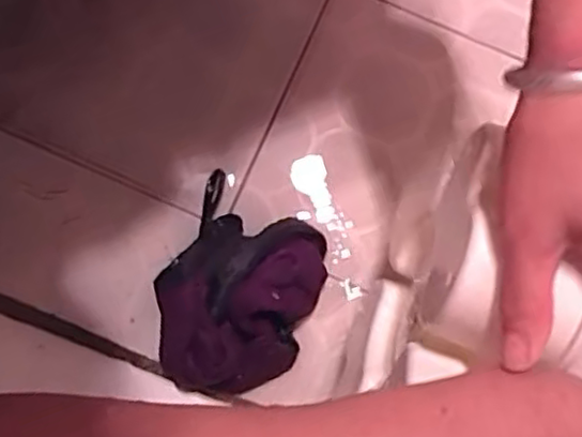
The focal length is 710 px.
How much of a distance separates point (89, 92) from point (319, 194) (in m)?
0.21

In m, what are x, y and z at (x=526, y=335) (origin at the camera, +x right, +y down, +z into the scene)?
(0.098, 0.049, 0.290)

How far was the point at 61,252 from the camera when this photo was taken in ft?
1.94

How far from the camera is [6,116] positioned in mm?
590

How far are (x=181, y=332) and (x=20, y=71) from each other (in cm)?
26.0

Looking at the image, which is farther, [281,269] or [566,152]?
[281,269]

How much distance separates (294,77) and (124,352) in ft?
0.89

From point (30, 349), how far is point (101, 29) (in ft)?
0.90

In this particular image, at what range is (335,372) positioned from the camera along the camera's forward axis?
568mm

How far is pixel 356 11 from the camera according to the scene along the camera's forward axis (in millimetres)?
622

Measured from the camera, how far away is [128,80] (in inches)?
24.20

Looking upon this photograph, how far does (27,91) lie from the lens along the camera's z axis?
596mm

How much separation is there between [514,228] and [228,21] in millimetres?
415

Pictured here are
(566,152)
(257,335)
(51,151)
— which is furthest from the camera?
(51,151)

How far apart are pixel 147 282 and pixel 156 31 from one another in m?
0.22

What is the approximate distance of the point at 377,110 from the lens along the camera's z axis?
605 mm

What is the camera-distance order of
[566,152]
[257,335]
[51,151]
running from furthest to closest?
[51,151]
[257,335]
[566,152]

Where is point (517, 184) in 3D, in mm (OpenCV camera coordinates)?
(93, -14, 285)

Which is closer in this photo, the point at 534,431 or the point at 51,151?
the point at 534,431

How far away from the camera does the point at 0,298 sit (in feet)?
1.90

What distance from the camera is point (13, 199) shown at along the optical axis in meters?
0.59

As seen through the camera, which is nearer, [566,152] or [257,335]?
[566,152]

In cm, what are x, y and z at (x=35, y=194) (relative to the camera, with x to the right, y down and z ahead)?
(-21.0, -2.0, 59.2)
